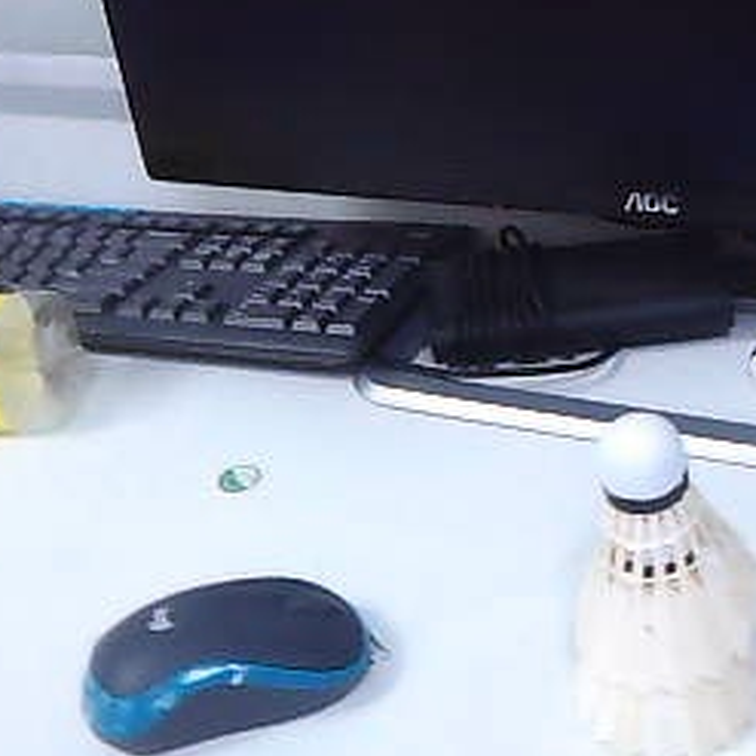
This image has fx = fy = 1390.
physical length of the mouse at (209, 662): 96 mm
